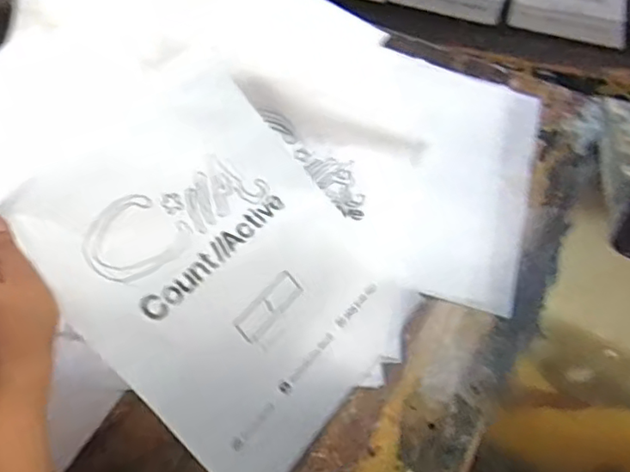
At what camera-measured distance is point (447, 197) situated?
69.7cm

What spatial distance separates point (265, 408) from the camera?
0.523 meters

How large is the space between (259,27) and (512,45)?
94.8 cm

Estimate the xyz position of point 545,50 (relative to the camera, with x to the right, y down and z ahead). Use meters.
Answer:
(0.583, -0.470, 1.460)

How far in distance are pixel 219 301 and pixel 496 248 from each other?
321 mm

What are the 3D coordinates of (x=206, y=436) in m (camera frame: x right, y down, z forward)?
(-0.088, 0.164, 0.491)

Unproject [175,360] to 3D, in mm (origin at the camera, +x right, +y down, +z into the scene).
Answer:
(-115, 103, 494)

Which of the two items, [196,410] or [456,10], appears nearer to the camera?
[196,410]

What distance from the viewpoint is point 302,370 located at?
55.3cm

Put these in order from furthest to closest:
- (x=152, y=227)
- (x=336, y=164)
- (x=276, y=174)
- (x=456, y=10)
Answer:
(x=456, y=10), (x=336, y=164), (x=276, y=174), (x=152, y=227)

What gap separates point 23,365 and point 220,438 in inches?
6.51

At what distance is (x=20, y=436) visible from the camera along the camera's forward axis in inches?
16.05

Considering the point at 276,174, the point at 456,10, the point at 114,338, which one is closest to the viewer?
the point at 114,338

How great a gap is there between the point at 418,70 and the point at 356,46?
0.093 m

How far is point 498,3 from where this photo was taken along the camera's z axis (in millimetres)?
1478

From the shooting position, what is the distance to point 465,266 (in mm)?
650

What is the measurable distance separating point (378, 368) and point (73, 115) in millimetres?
474

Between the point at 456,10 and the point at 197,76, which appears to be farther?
the point at 456,10

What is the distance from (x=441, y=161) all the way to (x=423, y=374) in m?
0.274

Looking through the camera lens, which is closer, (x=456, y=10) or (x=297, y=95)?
(x=297, y=95)

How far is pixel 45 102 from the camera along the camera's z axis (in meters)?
0.735

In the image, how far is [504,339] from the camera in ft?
1.958

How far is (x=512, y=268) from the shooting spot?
25.23 inches
